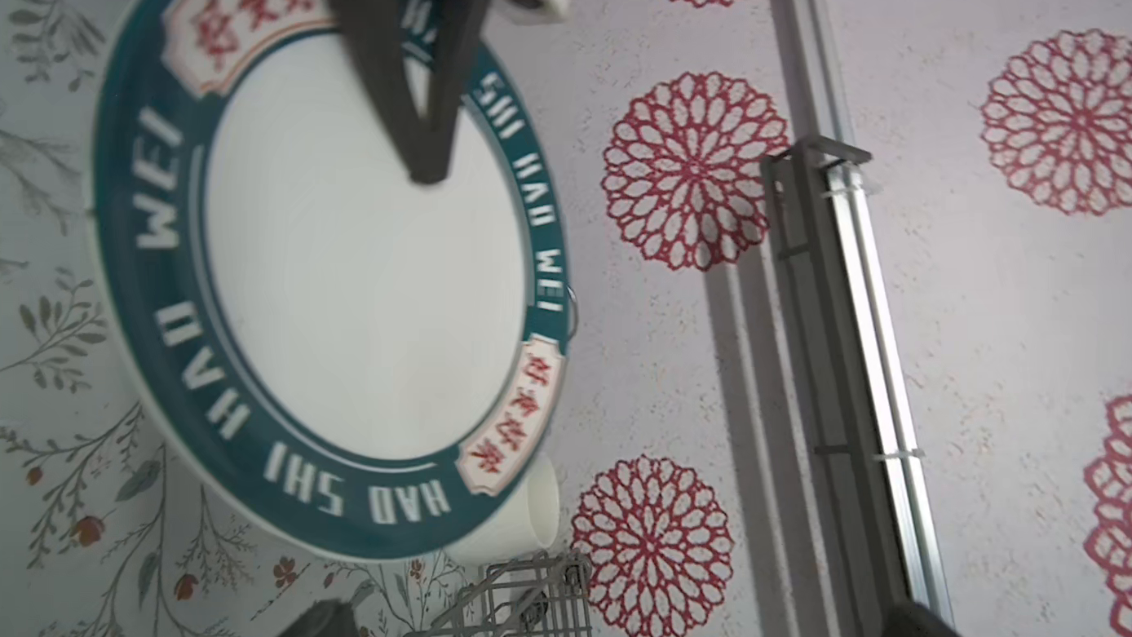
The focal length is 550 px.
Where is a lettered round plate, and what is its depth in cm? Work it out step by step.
Location: (342, 308)
Edges: (110, 304), (547, 174)
Size in the image = sqrt((547 - 110)^2 + (304 - 174)^2) = 456 px
Actual size ≈ 16.1 cm
Distance = focal length * actual size / size in the image = 550 * 16.1 / 456 = 19.4 cm
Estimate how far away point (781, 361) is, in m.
0.56
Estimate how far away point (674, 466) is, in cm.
57.3
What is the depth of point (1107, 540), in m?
0.47
